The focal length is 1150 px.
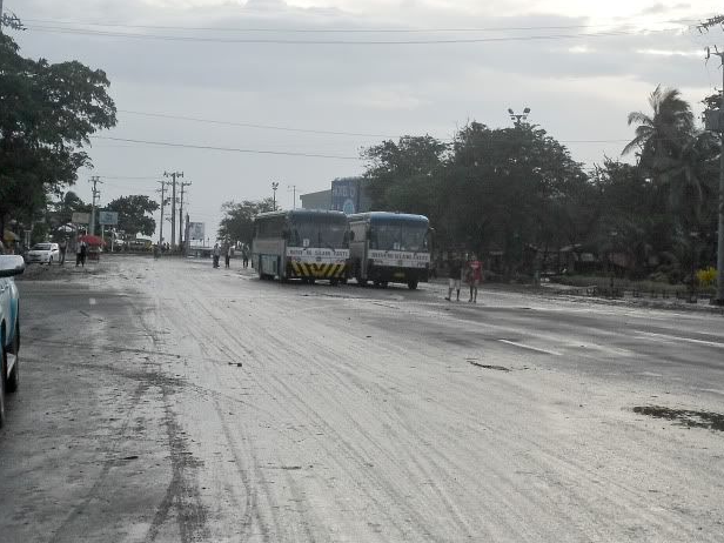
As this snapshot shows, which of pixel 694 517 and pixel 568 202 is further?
pixel 568 202

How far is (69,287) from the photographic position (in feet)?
124

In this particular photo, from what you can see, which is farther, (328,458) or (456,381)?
(456,381)

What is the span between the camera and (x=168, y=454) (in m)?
8.48

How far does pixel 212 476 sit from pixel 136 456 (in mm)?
973

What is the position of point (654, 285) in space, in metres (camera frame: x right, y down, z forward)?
(14.91, 0.68, 58.99)

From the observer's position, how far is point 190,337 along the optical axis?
1870cm

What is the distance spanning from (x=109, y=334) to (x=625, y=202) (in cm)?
6283

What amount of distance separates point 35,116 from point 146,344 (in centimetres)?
3463

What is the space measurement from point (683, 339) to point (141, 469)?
1583 centimetres

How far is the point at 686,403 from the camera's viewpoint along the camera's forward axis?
11.9m

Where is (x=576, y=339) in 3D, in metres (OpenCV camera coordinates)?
(3.82, 1.20, 20.58)

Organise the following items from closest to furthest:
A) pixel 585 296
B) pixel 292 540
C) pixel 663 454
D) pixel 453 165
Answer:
1. pixel 292 540
2. pixel 663 454
3. pixel 585 296
4. pixel 453 165

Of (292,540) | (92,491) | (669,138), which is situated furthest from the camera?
(669,138)

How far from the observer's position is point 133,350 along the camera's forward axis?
54.1ft

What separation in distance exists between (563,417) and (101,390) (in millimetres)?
4850

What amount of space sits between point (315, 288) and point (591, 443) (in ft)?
112

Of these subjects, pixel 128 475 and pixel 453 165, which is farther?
pixel 453 165

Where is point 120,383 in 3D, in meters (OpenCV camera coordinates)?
(-2.70, 1.25, 12.77)

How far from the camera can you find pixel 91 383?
1273cm

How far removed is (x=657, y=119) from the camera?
7991 centimetres

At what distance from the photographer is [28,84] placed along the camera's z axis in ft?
161

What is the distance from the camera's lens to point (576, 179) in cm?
6803
